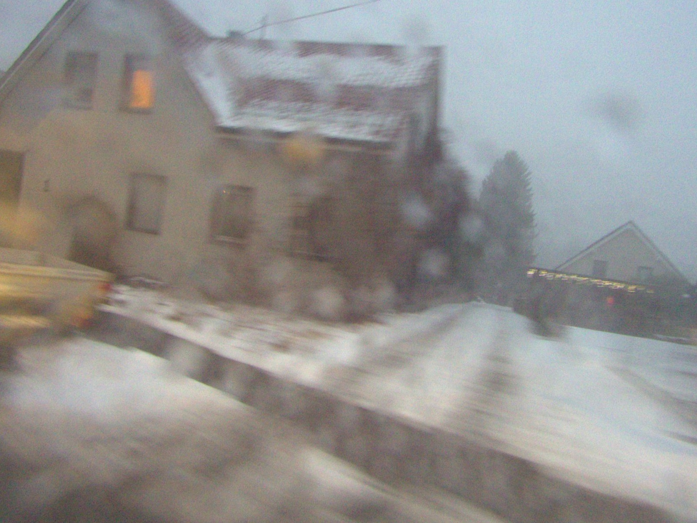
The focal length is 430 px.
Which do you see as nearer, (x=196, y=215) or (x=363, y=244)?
(x=363, y=244)

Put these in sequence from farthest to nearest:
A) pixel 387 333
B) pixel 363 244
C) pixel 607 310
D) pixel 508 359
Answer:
1. pixel 607 310
2. pixel 363 244
3. pixel 387 333
4. pixel 508 359

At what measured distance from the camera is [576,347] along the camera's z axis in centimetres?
988

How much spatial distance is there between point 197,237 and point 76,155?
444 centimetres

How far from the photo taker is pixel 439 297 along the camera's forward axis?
1708 centimetres

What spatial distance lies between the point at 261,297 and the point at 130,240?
4.19 m

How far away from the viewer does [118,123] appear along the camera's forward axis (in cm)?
1208

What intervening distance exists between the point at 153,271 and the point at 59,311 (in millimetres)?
6191

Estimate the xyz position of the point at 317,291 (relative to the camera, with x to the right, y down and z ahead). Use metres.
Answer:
(-0.70, 0.68, 10.14)

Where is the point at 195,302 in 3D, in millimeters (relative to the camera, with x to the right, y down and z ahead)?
(-3308, 858, 9563)

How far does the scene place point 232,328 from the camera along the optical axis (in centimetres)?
688

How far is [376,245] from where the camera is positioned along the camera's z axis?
9722mm

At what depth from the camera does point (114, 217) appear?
11867 millimetres

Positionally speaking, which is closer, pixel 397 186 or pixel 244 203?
pixel 397 186

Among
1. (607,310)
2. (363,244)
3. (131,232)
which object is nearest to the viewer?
(363,244)

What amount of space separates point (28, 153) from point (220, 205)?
6.22 meters

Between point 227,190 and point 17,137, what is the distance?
22.6ft

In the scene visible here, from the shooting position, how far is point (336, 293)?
10.1m

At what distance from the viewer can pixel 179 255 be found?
1148 cm

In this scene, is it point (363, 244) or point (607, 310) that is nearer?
point (363, 244)

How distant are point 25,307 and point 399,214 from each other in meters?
6.67

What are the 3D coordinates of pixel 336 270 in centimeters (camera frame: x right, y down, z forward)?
(-27, 22, 994)

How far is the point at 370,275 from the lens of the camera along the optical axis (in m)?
9.72
